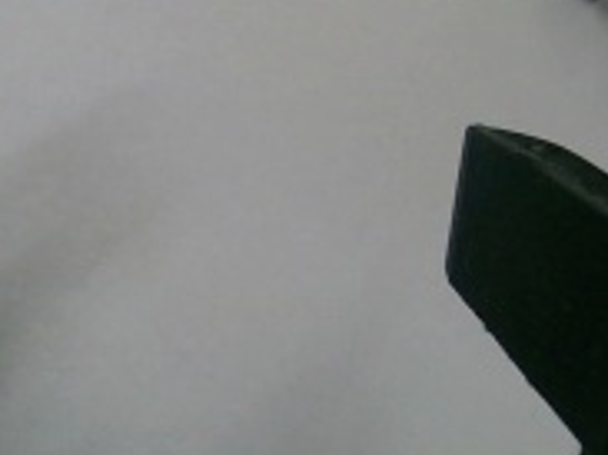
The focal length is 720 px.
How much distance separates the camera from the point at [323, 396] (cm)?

Around 17.1 cm.

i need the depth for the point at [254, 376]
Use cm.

16.2 cm or so.

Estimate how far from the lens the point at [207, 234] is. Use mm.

The camera is 168 mm from the point at [207, 234].

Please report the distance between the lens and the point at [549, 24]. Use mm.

Roughly 303 mm from the viewpoint.

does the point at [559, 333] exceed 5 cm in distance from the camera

yes

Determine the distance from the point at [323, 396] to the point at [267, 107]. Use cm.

~7.5 cm

